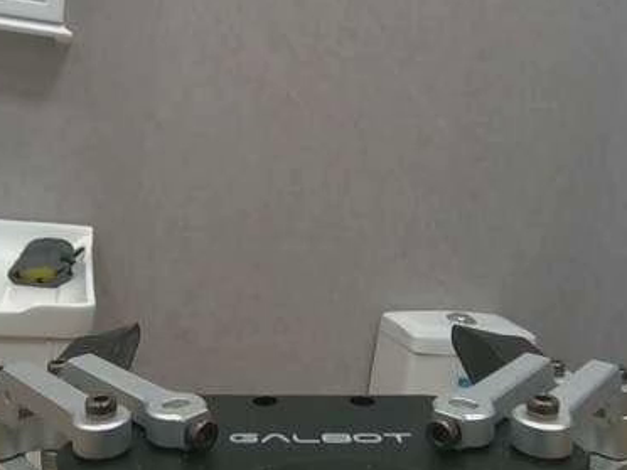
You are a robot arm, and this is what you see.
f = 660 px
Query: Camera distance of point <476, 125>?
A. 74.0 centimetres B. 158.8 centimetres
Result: B
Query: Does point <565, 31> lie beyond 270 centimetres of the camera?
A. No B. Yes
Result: A
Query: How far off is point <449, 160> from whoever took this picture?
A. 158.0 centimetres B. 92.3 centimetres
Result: A
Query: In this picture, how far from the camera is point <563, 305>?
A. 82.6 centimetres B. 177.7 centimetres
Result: B
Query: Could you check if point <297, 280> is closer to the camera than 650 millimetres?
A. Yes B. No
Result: B
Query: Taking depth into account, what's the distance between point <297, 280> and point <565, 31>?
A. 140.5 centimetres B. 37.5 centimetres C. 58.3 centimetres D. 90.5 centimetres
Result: D
